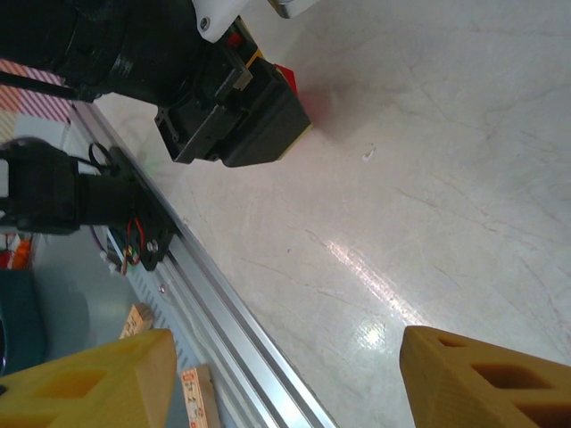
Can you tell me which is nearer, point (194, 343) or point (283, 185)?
point (283, 185)

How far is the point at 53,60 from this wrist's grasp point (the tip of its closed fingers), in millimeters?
139

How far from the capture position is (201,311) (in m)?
0.352

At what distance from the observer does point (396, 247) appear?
221 mm

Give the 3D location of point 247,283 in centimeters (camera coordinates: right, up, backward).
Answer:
(-3.0, -6.0, -31.0)

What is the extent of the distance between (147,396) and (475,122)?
0.665 feet

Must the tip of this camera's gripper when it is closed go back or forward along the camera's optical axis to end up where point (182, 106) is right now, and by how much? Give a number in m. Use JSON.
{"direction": "forward", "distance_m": 0.090}

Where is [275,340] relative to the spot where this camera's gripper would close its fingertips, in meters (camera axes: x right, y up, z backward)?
(-0.006, -0.067, -0.192)

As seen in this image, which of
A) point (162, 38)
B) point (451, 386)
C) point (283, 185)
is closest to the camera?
point (451, 386)

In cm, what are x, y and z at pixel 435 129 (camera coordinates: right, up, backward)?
(9.2, 5.1, -20.8)

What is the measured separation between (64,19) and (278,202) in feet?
0.622

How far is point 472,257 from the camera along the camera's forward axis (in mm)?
192

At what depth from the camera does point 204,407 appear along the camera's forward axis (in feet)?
1.039

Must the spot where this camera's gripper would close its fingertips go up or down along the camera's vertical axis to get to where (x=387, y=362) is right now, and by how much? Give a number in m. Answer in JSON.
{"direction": "down", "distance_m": 0.058}

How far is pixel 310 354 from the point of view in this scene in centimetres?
26.2

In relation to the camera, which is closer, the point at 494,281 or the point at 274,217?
the point at 494,281

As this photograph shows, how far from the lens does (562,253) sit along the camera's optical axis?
16.6 cm

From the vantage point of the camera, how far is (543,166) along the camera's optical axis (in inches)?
6.78

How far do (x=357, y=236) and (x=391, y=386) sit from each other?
0.318 feet

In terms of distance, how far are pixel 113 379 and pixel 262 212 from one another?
23.8cm

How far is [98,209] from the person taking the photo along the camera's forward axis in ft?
1.296

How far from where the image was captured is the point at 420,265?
0.691ft

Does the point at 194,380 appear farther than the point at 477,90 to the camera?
Yes

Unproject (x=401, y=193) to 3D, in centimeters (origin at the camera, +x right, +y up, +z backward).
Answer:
(7.5, 1.4, -22.1)

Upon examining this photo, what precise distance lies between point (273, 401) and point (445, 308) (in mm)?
163

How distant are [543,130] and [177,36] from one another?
0.599 feet

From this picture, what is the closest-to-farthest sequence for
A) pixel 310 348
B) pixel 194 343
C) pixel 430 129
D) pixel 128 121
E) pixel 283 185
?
pixel 430 129 < pixel 310 348 < pixel 283 185 < pixel 194 343 < pixel 128 121
